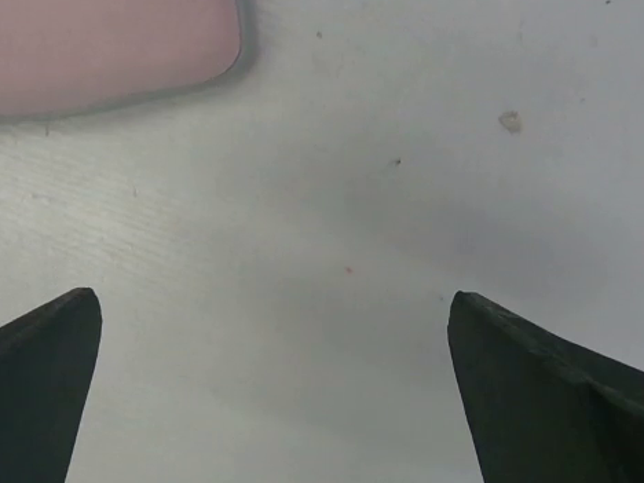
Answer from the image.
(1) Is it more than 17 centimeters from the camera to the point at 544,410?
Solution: no
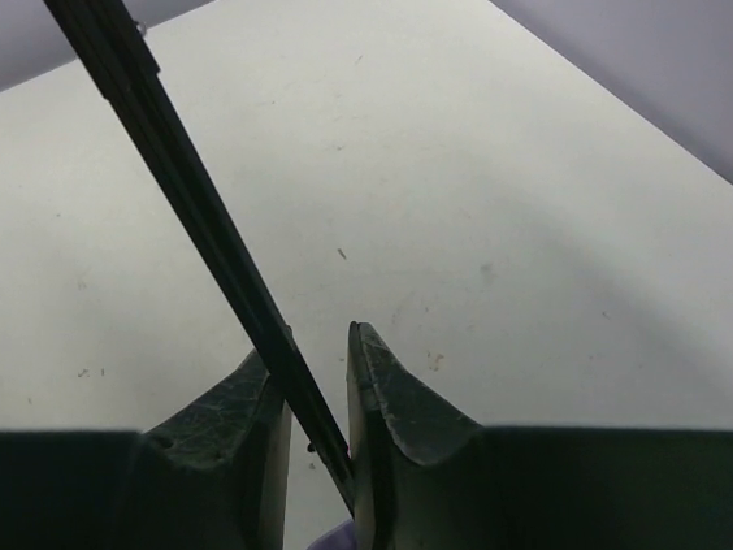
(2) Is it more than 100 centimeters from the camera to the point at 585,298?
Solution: no
